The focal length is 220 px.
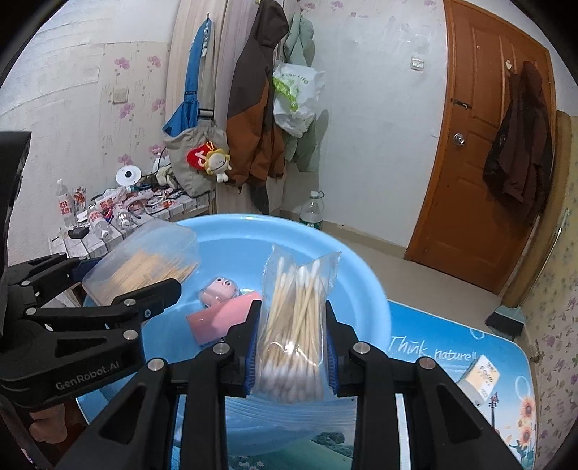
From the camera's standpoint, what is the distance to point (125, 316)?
0.083 m

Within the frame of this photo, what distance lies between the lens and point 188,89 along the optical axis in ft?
2.293

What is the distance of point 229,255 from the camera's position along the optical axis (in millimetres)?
269

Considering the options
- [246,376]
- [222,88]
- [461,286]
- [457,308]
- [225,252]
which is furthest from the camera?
[461,286]

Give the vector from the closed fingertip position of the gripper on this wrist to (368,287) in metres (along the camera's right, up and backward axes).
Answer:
(0.067, 0.002, -0.050)

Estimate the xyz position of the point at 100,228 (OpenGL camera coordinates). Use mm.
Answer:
(-649, 66, -552)

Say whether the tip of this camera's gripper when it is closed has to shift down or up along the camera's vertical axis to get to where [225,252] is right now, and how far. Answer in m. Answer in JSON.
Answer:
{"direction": "up", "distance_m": 0.031}

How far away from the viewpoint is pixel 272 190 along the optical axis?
1.453 metres

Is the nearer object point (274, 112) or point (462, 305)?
point (274, 112)

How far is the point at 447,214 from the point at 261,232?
53.69 inches

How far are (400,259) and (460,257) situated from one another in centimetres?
45.6

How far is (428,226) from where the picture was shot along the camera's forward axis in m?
1.235

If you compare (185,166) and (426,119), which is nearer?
(185,166)

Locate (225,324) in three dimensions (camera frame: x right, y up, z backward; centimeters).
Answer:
(-6.5, -7.8, -20.9)

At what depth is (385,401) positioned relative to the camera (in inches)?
1.90

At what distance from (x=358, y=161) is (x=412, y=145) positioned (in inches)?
14.67

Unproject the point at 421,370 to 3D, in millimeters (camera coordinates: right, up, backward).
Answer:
(46, -43, -58)

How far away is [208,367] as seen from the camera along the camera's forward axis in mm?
64

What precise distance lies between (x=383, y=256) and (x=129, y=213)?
1.458 m

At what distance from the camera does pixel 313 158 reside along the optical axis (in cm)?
123.8

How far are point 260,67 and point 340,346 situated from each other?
987 mm

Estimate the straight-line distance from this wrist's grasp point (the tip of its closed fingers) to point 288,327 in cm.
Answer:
3.1

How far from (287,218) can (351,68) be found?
119.0 centimetres

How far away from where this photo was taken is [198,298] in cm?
24.9

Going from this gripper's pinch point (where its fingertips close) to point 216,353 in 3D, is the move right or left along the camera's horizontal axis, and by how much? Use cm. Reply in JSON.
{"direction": "left", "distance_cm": 2.8}

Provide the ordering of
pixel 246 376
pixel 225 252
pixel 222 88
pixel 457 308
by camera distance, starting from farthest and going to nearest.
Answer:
pixel 457 308, pixel 222 88, pixel 225 252, pixel 246 376
